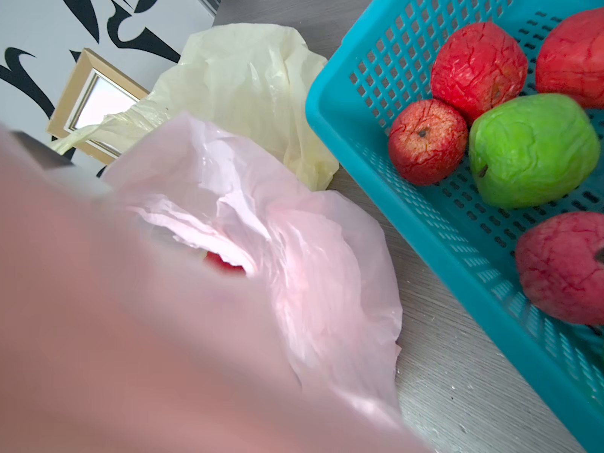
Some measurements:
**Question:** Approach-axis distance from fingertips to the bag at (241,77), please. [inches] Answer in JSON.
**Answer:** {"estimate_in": 10.6}

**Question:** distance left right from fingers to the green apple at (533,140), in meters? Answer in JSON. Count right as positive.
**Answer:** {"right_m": 0.119}

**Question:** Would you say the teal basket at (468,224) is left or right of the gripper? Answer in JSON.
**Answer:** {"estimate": "right"}

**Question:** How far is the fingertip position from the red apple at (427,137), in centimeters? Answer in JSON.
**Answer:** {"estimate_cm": 17.6}

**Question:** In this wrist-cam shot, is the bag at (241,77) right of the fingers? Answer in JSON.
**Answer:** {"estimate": false}

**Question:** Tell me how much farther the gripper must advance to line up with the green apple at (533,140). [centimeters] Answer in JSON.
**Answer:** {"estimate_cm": 9.5}

